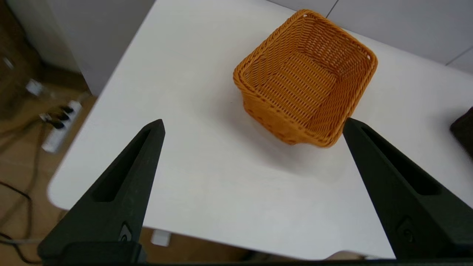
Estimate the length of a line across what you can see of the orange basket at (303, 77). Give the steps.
Physical size ≈ 19.0 cm
Edges: (259, 46), (351, 113)
Size in pixels = √((351 - 259)² + (113 - 46)²) = 114 px
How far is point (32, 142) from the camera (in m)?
0.987
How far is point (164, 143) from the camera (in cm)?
37.9
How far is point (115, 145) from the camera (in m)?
0.358
